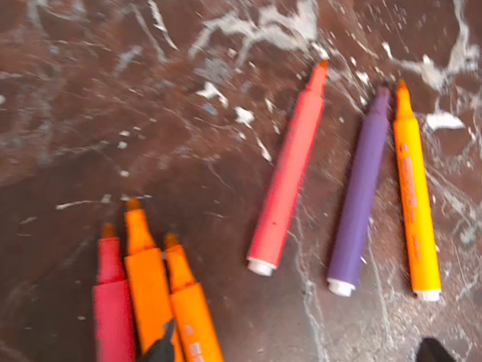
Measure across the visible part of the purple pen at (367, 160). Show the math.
Real span ≈ 11.8 cm
Edge pixels: (339, 294), (383, 87)
Apparent span = √((383 - 339)² + (294 - 87)²) = 212 px
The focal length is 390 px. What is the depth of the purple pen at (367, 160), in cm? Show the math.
Distance = focal length × real span / apparent span = 390 × 11.8 / 212 = 21.7 cm
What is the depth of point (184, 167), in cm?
21.2
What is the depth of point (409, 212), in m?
0.23
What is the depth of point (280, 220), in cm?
20.4
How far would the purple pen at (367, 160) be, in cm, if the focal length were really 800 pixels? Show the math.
Distance = focal length × real span / apparent span = 800 × 11.8 / 212 = 44.5 cm
